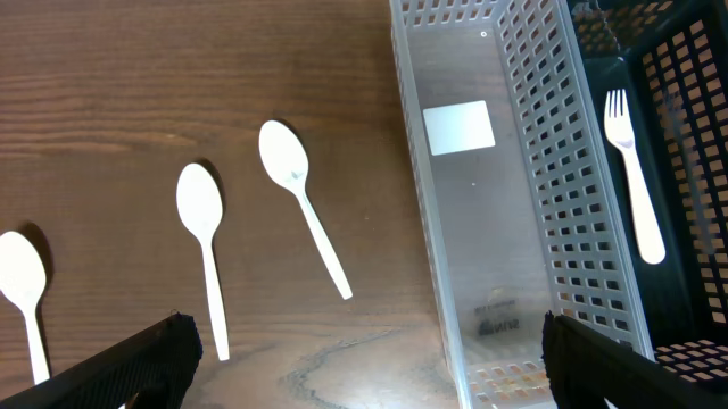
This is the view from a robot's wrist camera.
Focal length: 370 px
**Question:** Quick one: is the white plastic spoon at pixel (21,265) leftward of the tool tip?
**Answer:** yes

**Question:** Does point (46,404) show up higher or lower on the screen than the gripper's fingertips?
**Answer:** lower

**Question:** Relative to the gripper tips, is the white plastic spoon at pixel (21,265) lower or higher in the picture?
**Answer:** higher

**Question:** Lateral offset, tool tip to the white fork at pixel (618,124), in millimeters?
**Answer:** right by 232

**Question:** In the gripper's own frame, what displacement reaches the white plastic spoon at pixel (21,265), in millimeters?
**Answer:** left by 291, down by 109 and forward by 183

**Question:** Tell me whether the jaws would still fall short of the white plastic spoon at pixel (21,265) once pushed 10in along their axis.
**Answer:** no

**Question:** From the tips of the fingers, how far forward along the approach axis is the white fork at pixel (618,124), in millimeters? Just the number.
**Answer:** 266

